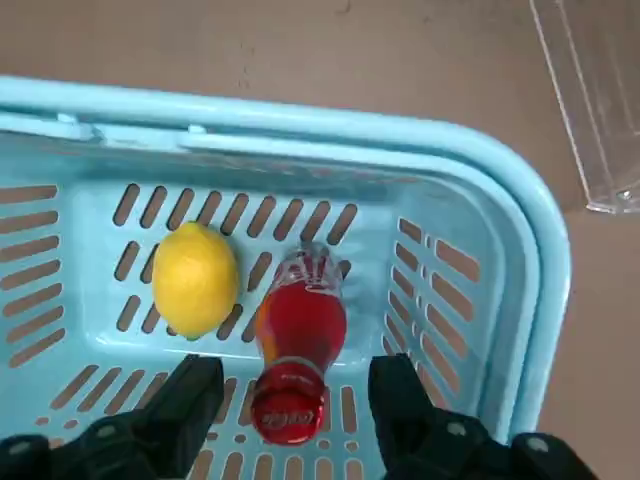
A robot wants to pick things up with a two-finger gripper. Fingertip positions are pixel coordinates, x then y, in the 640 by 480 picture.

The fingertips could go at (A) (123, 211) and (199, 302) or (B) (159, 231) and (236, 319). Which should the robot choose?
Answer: B

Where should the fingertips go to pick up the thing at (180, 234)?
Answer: [[154, 233], [241, 316]]

